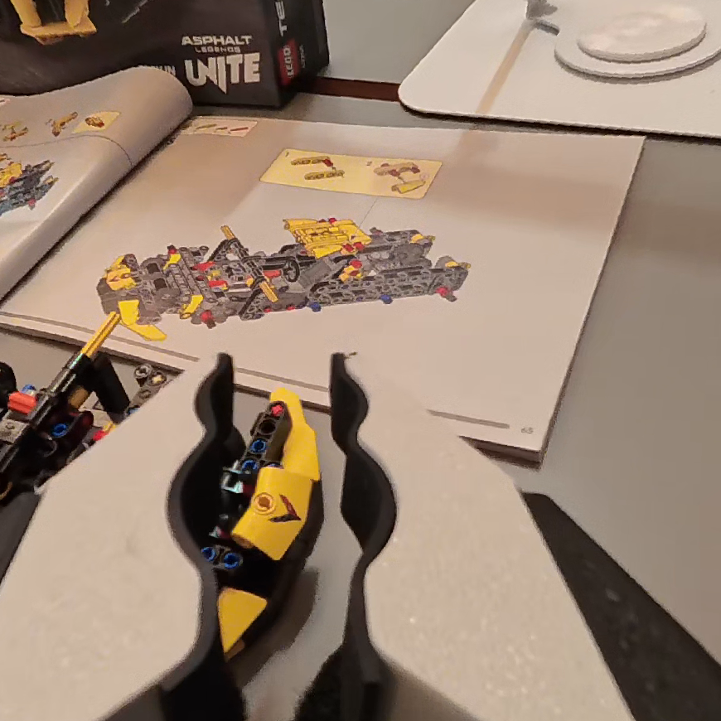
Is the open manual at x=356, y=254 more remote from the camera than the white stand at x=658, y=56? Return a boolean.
false

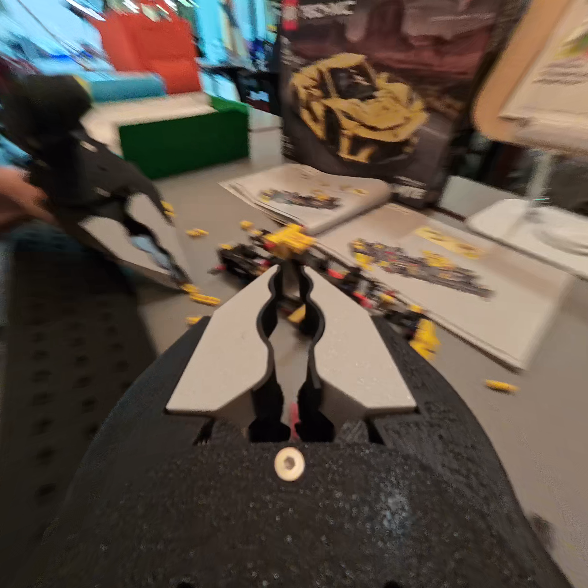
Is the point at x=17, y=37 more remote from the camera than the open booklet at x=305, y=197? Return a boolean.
true

